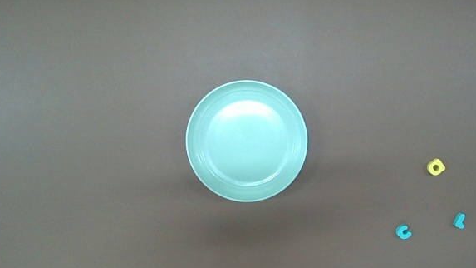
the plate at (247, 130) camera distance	54 cm.
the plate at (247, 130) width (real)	20 cm.
